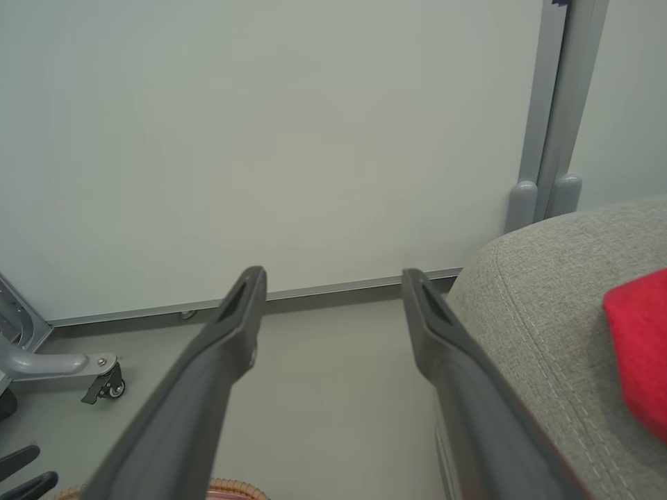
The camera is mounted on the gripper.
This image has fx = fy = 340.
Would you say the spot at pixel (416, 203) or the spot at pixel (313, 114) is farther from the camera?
the spot at pixel (416, 203)
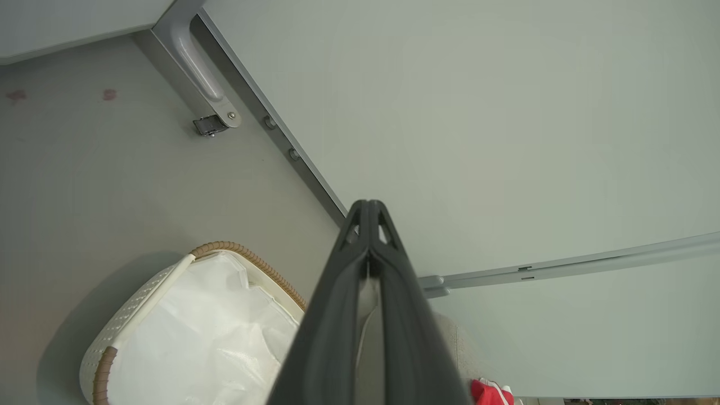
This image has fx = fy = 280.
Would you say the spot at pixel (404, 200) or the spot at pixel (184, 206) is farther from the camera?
the spot at pixel (404, 200)
